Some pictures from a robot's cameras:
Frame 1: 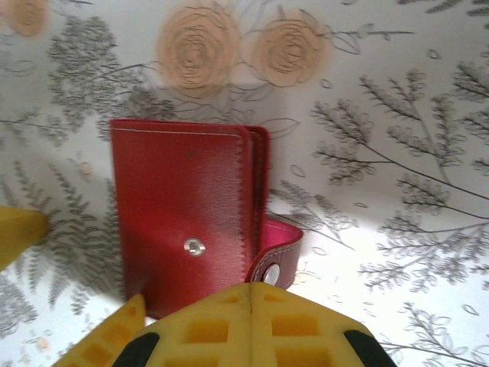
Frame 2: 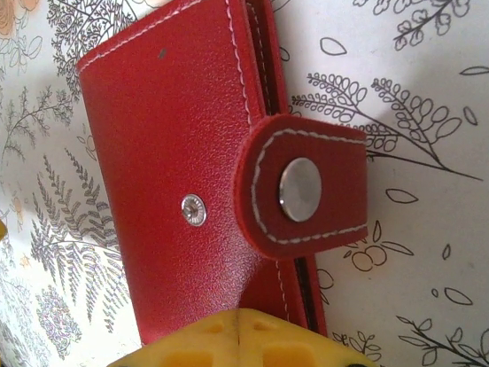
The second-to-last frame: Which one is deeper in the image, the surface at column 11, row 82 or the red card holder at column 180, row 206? surface at column 11, row 82
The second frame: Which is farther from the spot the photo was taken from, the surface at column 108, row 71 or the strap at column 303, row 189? surface at column 108, row 71
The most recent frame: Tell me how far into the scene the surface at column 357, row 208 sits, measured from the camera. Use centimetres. 7.1
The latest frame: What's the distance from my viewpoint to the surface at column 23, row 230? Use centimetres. 23.9
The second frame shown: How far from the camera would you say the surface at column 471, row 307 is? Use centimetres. 7.1
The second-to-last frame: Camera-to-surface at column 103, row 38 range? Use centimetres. 14.7
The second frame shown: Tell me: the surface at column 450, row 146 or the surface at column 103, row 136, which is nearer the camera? surface at column 450, row 146
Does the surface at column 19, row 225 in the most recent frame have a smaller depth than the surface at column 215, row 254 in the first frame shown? no
